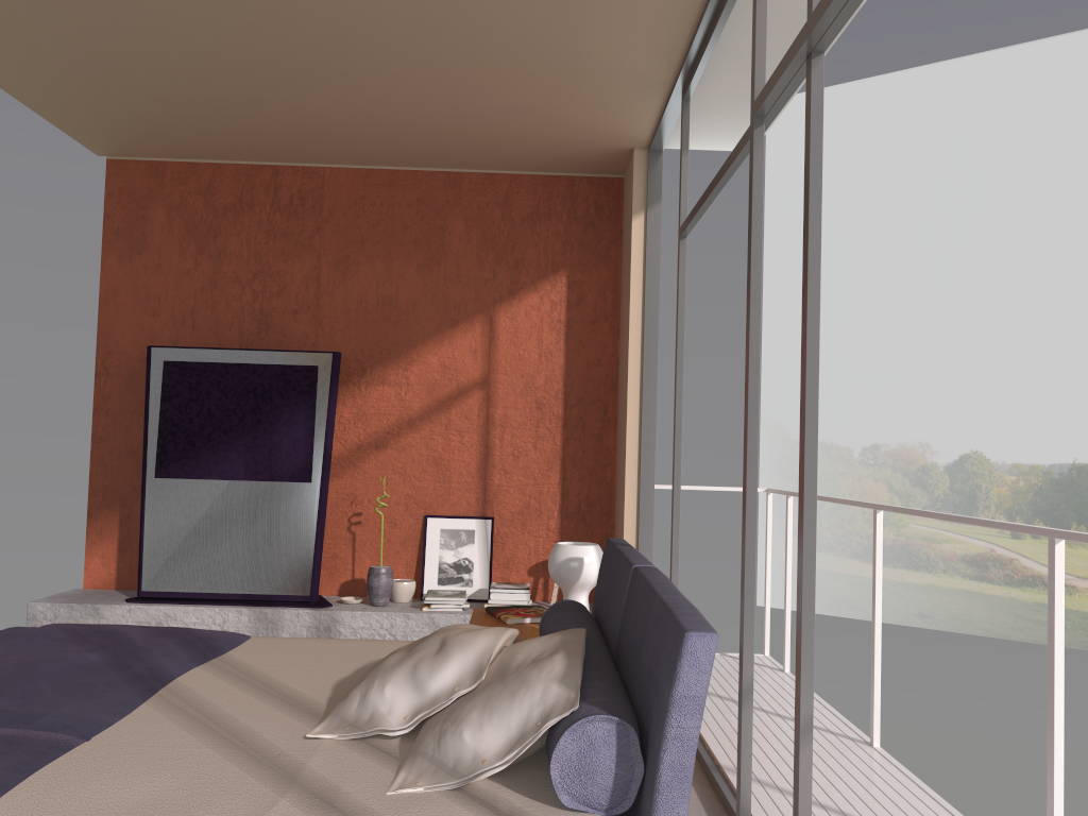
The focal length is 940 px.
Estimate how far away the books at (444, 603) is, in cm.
590.4
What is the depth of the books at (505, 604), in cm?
585.7
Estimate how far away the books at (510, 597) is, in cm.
587.9
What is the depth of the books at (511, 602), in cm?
587.7
